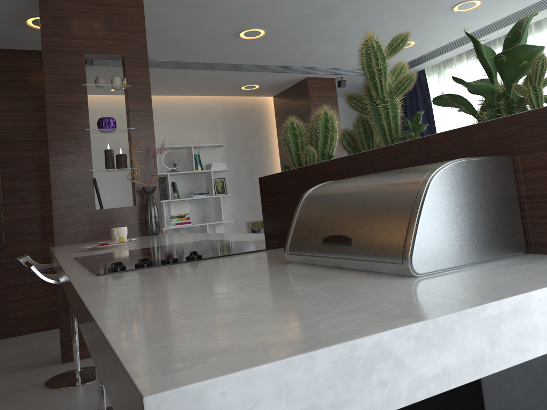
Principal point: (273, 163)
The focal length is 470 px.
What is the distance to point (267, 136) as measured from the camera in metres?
7.29

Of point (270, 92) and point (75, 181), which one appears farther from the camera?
point (270, 92)

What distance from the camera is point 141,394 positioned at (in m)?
0.29

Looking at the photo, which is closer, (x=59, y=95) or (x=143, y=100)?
(x=59, y=95)

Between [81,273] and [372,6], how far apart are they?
3.78 m

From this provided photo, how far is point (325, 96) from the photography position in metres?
6.45

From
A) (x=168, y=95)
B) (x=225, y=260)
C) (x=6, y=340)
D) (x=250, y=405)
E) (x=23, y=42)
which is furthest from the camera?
(x=168, y=95)

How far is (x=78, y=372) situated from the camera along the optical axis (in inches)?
108

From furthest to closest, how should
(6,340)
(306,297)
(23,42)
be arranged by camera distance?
1. (23,42)
2. (6,340)
3. (306,297)

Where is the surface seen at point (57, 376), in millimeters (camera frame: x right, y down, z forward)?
(-1277, 1261, 2789)

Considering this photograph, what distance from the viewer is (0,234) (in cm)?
408

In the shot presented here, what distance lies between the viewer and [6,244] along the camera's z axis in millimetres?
4096

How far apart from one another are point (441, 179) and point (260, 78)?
5.70 m

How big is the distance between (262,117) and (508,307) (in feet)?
22.7

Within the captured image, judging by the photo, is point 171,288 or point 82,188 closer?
point 171,288

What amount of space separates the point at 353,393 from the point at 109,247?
2.00m

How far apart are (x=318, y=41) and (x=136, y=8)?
6.83ft

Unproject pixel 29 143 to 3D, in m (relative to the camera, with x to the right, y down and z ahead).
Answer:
(-2.21, -0.17, 4.27)

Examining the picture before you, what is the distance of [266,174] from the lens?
7.20m

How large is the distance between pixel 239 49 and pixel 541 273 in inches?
185

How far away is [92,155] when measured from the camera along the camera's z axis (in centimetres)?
613

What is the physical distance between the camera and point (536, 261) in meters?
0.61

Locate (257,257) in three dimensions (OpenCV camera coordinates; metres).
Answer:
(-0.03, 0.21, 1.05)
